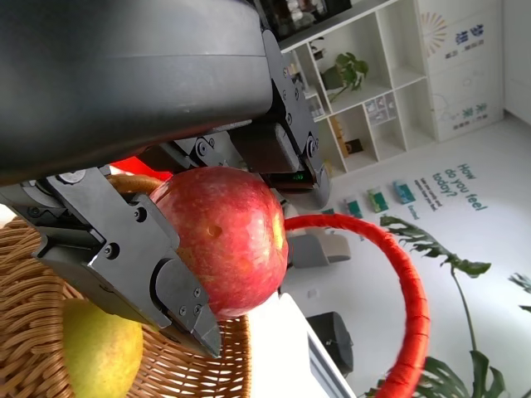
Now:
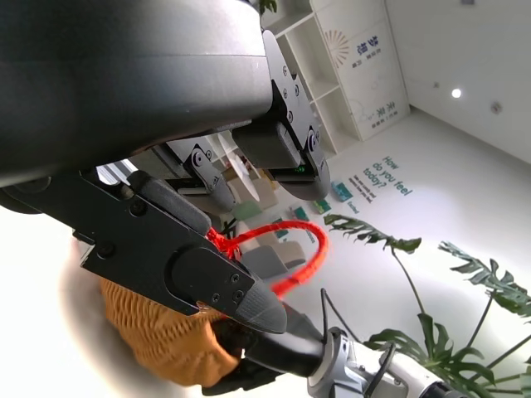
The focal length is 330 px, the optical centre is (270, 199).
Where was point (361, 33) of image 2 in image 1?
[464, 19]
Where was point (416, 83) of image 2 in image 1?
[520, 85]
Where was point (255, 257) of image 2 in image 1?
[298, 244]
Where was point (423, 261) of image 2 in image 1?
[487, 289]
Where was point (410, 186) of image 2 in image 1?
[484, 201]
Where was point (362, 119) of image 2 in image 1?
[443, 118]
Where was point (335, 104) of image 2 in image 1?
[416, 97]
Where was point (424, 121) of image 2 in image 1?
[518, 130]
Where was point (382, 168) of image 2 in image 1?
[456, 176]
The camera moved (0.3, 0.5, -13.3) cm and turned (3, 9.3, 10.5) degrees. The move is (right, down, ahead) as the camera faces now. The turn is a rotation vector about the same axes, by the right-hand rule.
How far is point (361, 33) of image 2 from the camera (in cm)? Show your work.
In image 1: (464, 19)
Lens distortion: small
With the camera's turn undone = (464, 19) rotated by (-3, -9.3, -10.5) degrees = (364, 28)
Shift in y = 28 − 33 = -5 px, too small to triangulate
Depth ≈ 353.0 cm
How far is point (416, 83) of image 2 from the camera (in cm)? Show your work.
In image 1: (520, 85)
Lens distortion: small
With the camera's turn undone = (520, 85) rotated by (-3, -9.3, -10.5) degrees = (421, 80)
Shift in x = 421 − 416 = 5 px, too small to triangulate
Depth ≈ 374.4 cm
